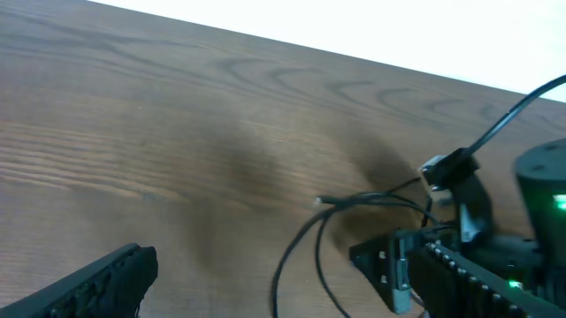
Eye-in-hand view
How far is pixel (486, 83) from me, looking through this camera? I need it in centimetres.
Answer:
Pixel (486, 83) sits about 63.6 centimetres away.
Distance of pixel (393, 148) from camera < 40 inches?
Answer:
Yep
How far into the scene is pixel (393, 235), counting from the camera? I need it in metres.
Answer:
0.231 metres.
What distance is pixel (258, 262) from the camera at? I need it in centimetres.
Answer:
Approximately 33.4 centimetres.
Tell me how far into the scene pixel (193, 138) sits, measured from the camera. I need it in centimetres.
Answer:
The camera is 39.7 centimetres from pixel (193, 138).
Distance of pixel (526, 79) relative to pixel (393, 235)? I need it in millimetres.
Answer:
Approximately 643 millimetres.
